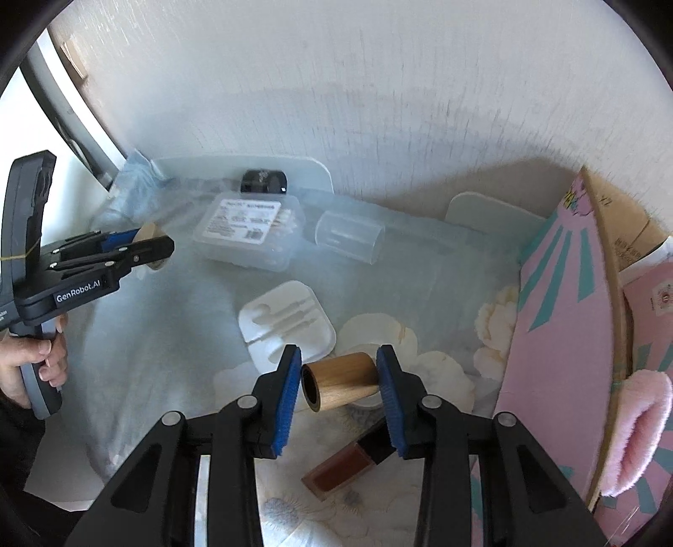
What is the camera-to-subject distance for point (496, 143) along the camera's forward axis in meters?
0.110

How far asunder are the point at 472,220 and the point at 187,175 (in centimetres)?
29.5

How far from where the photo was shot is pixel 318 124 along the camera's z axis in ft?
0.489

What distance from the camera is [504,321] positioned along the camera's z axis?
0.469 feet

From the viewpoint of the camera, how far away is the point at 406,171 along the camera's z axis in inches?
6.22

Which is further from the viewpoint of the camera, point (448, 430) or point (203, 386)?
point (203, 386)

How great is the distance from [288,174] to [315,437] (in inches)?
7.79

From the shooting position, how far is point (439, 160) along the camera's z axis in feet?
0.459

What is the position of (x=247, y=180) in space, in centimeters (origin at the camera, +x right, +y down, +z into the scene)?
(-7.2, -8.6, 19.0)

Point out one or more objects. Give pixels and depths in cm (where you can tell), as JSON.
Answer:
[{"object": "brown lip-gloss tube", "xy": [345, 465], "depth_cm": 11.0}, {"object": "clear plastic tube", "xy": [349, 237]}, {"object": "pink cardboard box", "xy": [568, 328]}, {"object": "wooden cylinder cap", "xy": [342, 381], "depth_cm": 10.7}, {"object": "white moulded insert", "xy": [287, 322], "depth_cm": 16.0}]

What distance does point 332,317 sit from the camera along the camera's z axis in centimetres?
16.5

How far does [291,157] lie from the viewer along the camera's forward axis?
183 mm

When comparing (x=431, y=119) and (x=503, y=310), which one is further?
(x=503, y=310)

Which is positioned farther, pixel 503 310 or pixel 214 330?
pixel 214 330

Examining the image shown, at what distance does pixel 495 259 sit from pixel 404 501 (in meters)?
0.176

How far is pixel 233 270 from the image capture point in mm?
188

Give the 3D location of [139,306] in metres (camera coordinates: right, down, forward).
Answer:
(-0.185, 0.019, 0.189)

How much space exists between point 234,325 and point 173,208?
166 mm
